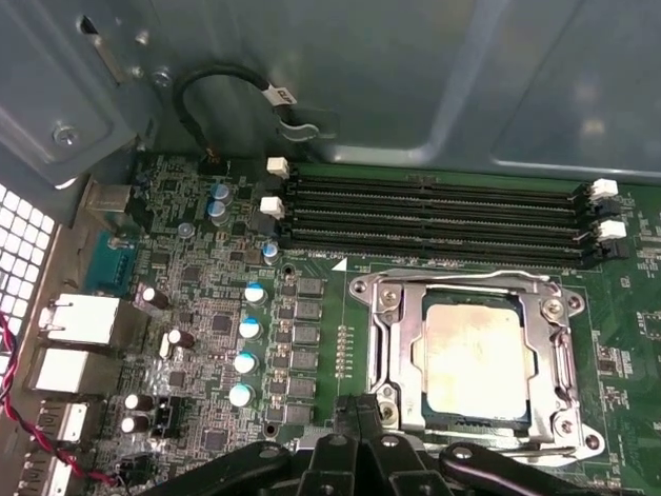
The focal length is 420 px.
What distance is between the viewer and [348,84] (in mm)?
164

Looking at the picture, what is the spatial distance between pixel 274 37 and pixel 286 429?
14.5 cm

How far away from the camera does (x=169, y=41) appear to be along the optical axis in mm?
146

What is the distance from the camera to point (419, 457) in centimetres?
10.8

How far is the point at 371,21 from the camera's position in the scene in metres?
0.14

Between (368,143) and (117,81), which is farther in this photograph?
(368,143)

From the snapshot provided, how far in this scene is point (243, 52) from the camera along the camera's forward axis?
15.0 centimetres

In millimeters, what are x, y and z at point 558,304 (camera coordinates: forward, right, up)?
(175, 96, -24)

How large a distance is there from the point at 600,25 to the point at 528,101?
35mm

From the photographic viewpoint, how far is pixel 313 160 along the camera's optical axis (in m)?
0.21

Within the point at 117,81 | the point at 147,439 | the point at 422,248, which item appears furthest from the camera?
the point at 422,248

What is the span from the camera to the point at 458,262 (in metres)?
0.19

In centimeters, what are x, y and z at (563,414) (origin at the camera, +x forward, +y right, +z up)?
(16.1, 9.1, -6.5)

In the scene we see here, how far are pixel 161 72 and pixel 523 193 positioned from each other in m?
0.17

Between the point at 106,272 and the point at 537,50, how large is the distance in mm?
185

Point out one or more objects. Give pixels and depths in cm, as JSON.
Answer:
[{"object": "cpu", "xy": [474, 357], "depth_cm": 16.6}, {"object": "motherboard", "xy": [204, 309], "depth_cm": 18.0}]

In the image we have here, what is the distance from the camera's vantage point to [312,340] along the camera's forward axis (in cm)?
16.9

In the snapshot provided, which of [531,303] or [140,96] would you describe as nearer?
[140,96]
